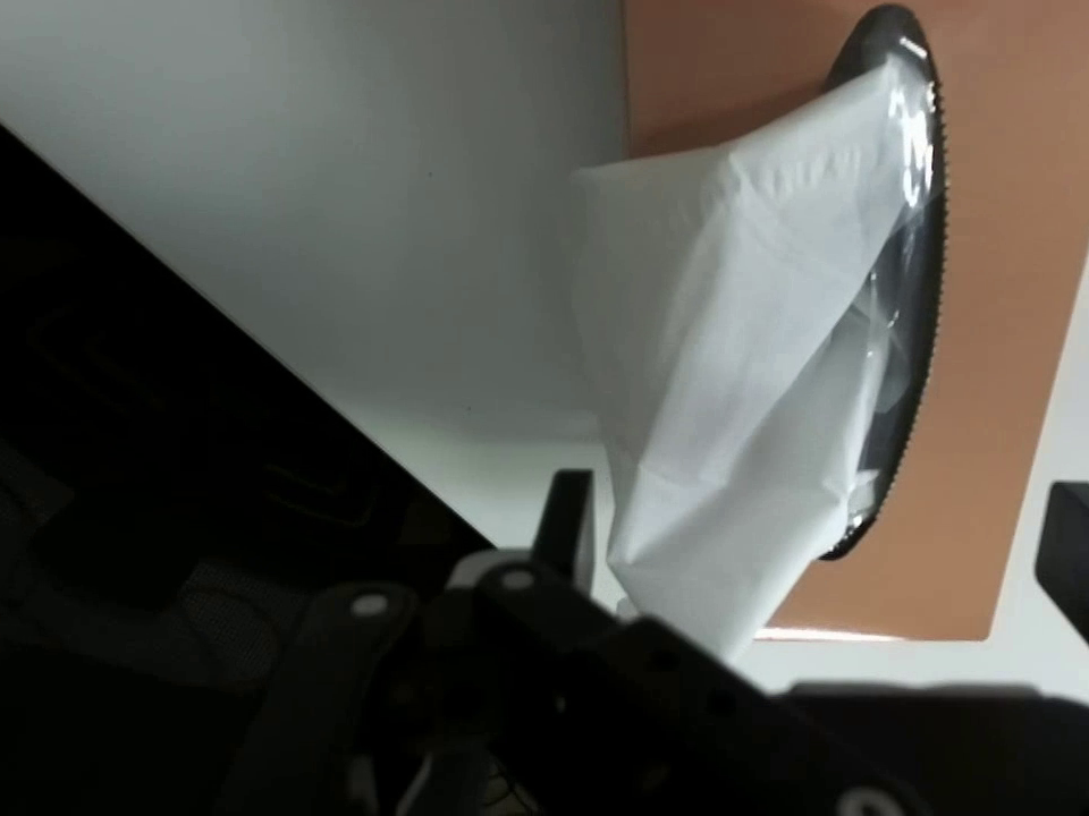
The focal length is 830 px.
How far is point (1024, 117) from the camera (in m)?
0.188
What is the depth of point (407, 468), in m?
0.399
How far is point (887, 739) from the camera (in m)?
0.089
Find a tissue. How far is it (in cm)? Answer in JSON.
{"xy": [741, 328], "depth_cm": 18.3}
